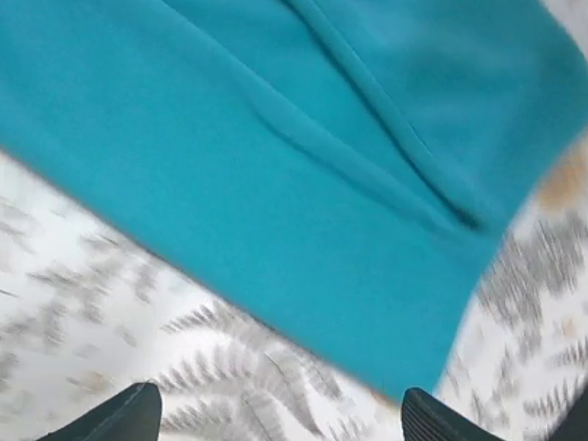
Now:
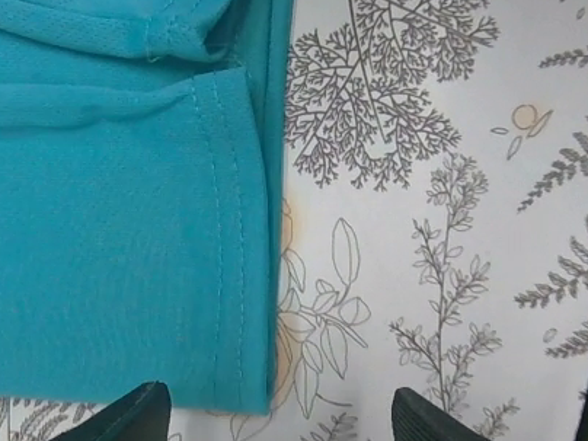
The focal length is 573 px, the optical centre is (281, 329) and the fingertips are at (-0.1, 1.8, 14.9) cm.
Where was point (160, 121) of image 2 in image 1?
[446, 241]
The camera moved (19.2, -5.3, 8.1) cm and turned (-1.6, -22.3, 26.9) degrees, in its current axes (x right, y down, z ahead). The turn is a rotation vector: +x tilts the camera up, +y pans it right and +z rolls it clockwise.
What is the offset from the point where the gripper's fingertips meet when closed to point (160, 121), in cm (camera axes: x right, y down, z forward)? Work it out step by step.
Match in image 1: (446, 241)
Lens distortion: small
With the camera's turn undone = (446, 241) rotated by (1.6, 22.3, -26.9) degrees = (645, 68)
Shift in x = 645 - 160 = 485 px
Pixels from centre = 645 - 281 = 364 px
Depth = (focal length · move right - pixels from centre · move ahead) / shift = (573 · 19.2 - 364 · 8.1) / 485 = (11001.6 - 2948.4) / 485 = 8053.2 / 485 = 16.6 cm
Right of the camera = (x - centre x) · depth / focal length = (160 - 281) · 16.6 / 573 = -3.5 cm
Down from the camera = (y - centre y) · depth / focal length = (121 - 329) · 16.6 / 573 = -6.0 cm
Offset = (right, down, depth) - fingertips = (-3.5, -6.0, 16.6) - (-0.1, 1.8, 14.9) = (-3.4, -7.8, 1.7) cm
Between the fingers? no
